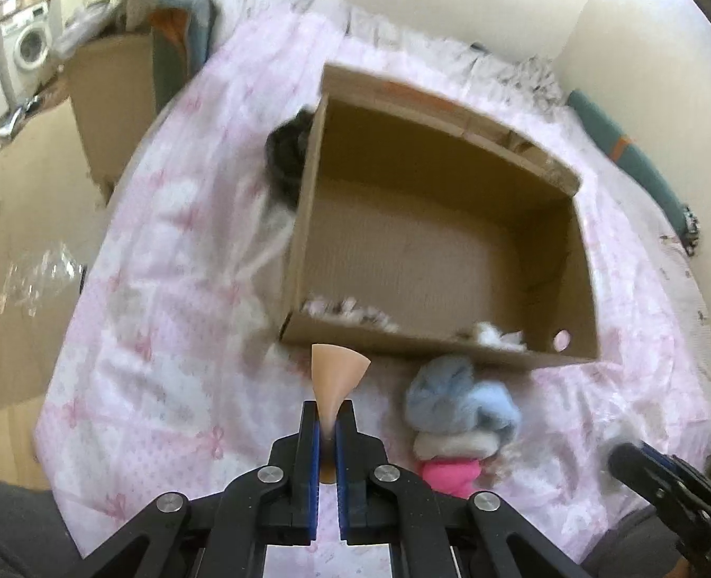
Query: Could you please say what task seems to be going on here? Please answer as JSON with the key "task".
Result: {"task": "apparently putting soft fabric items into a box, or taking them out"}
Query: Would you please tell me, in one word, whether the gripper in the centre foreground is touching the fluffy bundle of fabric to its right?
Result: No
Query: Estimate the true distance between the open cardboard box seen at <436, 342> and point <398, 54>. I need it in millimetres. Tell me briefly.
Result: Around 877 mm, point to point.
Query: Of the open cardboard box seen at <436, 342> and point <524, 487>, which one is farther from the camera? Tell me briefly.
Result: Point <524, 487>.
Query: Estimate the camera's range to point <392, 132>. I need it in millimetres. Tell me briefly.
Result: 262 mm from the camera.
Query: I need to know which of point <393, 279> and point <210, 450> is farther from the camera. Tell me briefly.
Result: I'd go with point <393, 279>.
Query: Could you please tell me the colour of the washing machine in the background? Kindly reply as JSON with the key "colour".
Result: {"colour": "white"}
